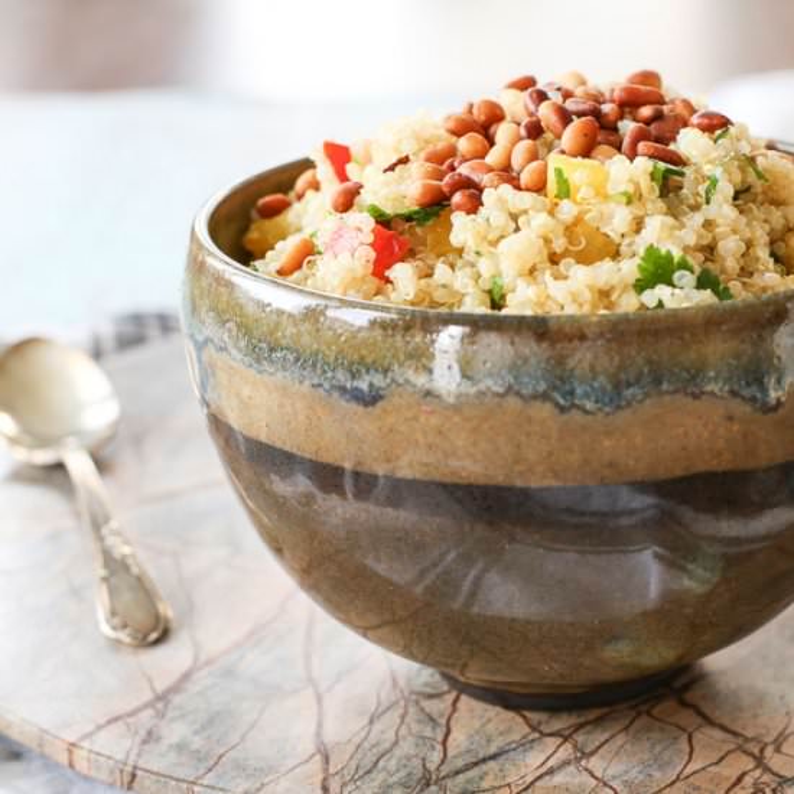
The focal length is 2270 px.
(1) Tell me the distance from the camera to the bowl foot near [566, 696].
Solution: ~48.5 centimetres
(2) Distance of the spot at pixel [490, 462] from the lens?
Solution: ~42.8 centimetres
(3) what is distance of the spot at pixel [211, 396] to the camera
Solution: ~47.1 centimetres
(4) please estimate depth for the red bell pepper piece near [387, 250]
Solution: ~45.6 centimetres
(5) How far does the camera sit from the yellow bell pepper piece near [576, 176]?
Solution: ~45.4 centimetres
(6) Judging from the image, how far is the spoon handle near [116, 563] from the red bell pepper piece near [387, 250]?
Solution: ~13.2 centimetres
(7) Camera distance of the spoon handle near [116, 563]?
Solution: ~54.7 centimetres
(8) Under 30 centimetres from the camera, the green herb garnish near [669, 267]? Answer yes or no.
Solution: No
